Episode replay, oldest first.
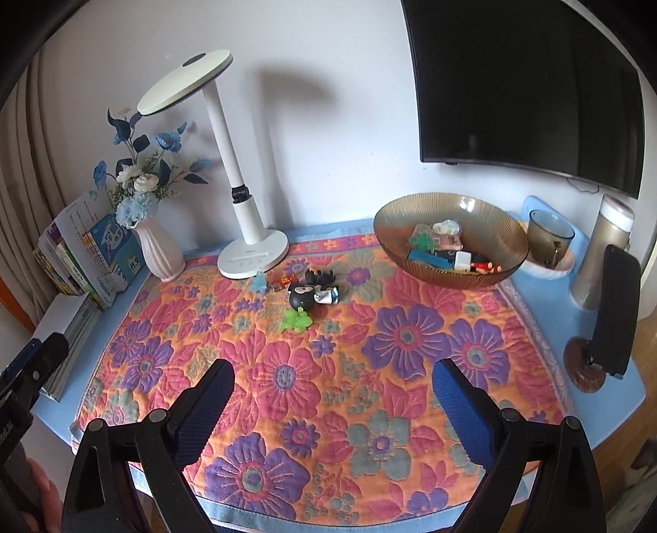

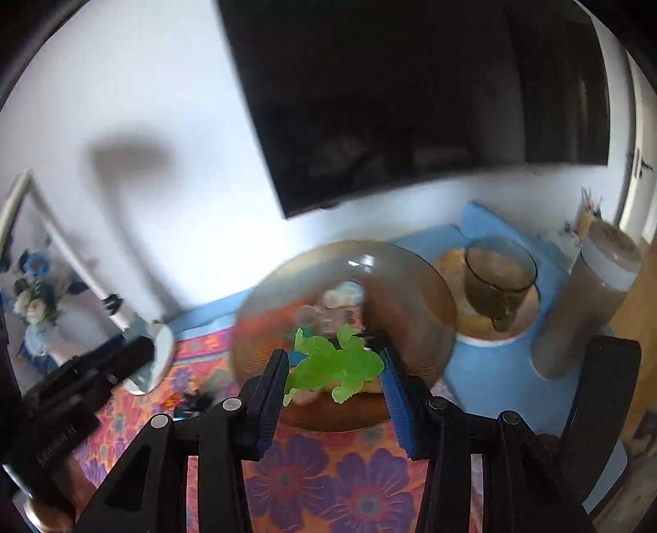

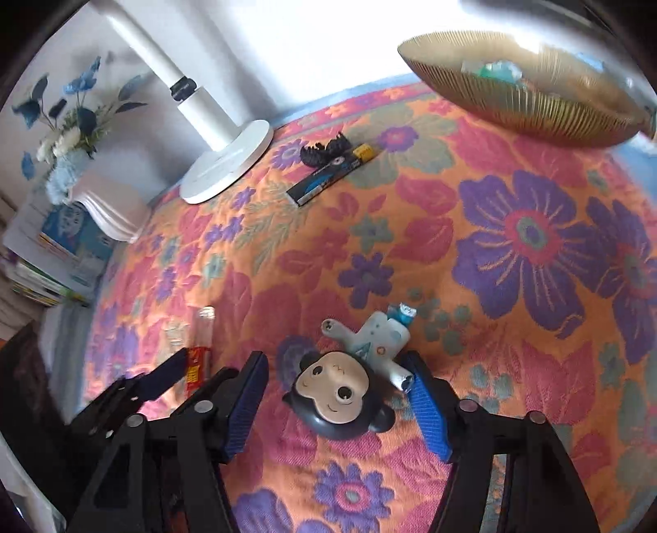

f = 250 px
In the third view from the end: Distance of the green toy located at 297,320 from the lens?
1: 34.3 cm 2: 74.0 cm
1
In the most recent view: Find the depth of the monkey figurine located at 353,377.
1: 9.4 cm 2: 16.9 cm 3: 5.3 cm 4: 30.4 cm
1
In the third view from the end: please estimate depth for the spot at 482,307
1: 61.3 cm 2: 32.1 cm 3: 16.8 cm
2
